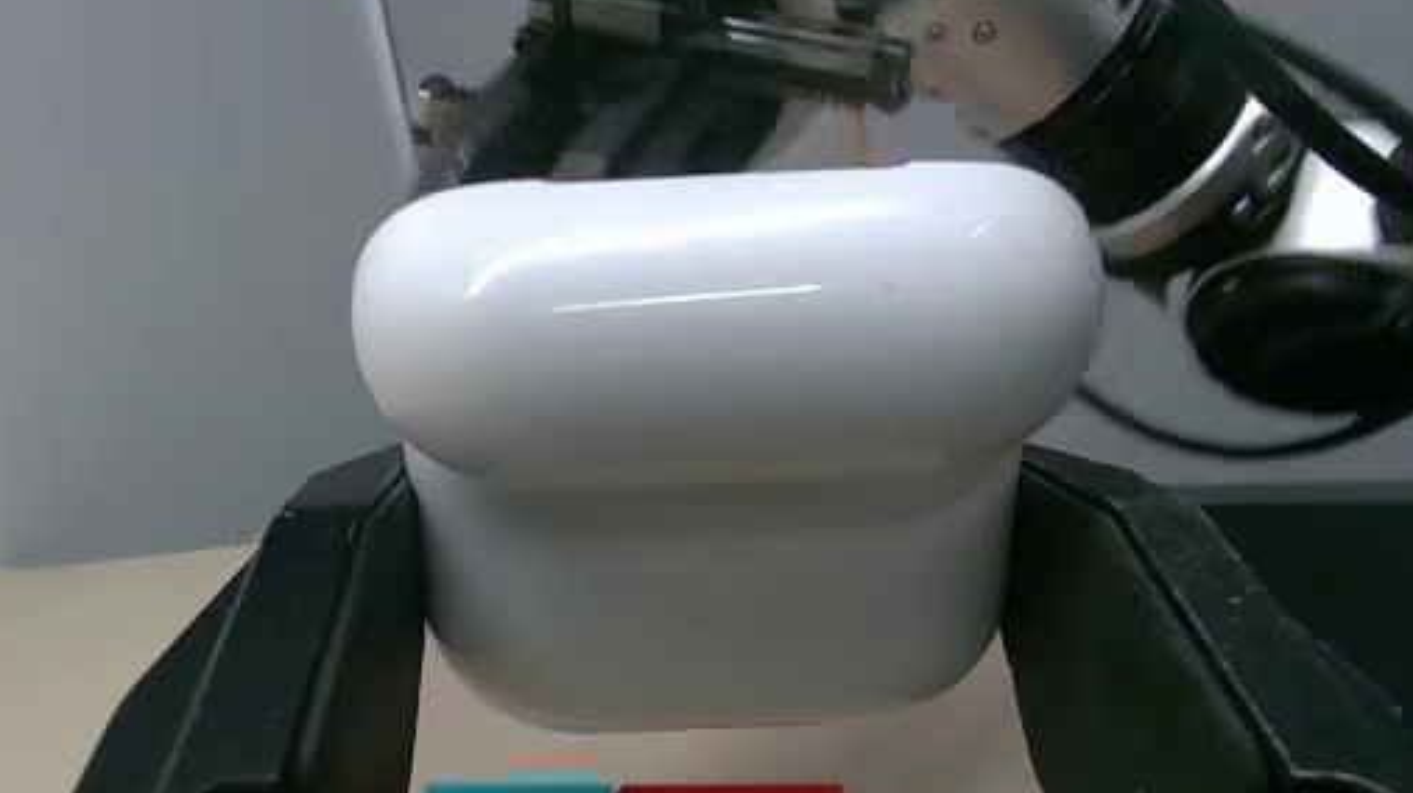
The width of the white case @ x=713, y=417 is 0.045 meters.
